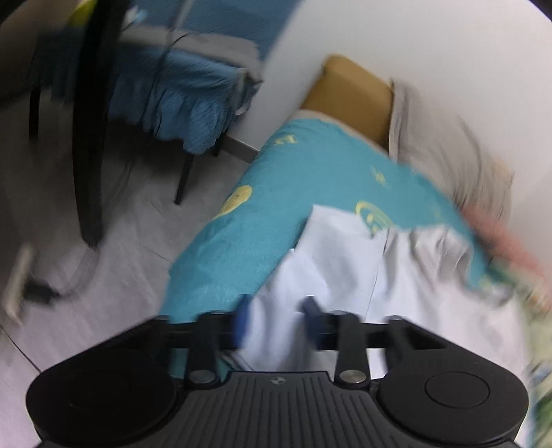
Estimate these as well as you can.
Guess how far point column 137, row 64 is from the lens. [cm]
Somewhere near 43.1 centimeters.
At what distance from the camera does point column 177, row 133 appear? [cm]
Roughly 58.2 centimeters.
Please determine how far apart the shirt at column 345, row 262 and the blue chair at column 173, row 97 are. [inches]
The distance is about 22.4 inches.
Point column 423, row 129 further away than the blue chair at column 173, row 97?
yes
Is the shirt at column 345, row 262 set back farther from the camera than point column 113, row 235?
no
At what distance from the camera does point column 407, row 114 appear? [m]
The depth is 0.635 meters.
